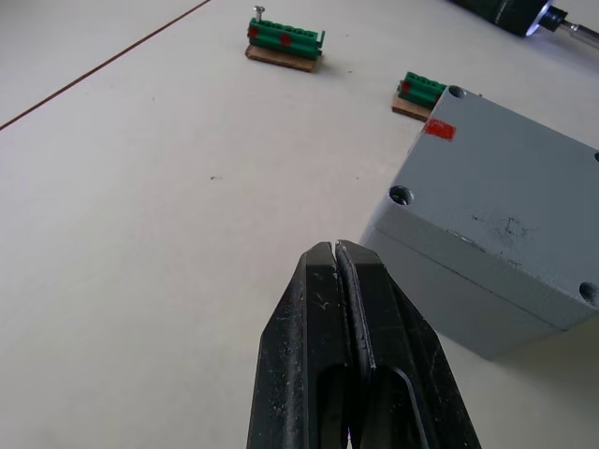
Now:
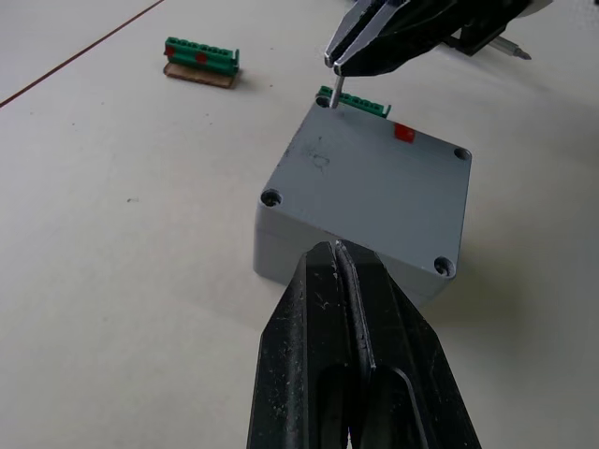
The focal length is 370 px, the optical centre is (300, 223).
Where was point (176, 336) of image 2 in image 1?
hidden
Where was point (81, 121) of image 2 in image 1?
[162, 98]
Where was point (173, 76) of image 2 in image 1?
[255, 58]
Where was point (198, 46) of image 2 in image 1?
[283, 27]
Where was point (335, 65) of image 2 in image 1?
moved
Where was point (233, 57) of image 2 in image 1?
[318, 39]
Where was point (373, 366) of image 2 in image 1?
on the gripper
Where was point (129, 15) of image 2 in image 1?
out of view
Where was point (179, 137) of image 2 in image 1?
[263, 120]
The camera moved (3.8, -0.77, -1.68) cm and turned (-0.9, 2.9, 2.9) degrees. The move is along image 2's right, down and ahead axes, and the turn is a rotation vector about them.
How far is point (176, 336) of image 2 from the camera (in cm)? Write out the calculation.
In image 1: hidden, so can't triangulate
Depth ≈ 15.4 cm
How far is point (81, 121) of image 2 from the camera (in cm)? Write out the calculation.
In image 1: (162, 98)
Lens distortion: small
Corrected for the turn = (162, 98) rotated by (0.9, -2.9, -2.9) degrees = (133, 97)
Shift in x = 133 - 81 = 52 px
Pixels from centre = 133 - 300 = -167 px
Depth = (focal length × move right - pixels from centre × move ahead) / shift = (370 × 3.8 - (-167) × (-1.68)) / 52 = (1406 - 280.56) / 52 = 1125.44 / 52 = 21.6 cm
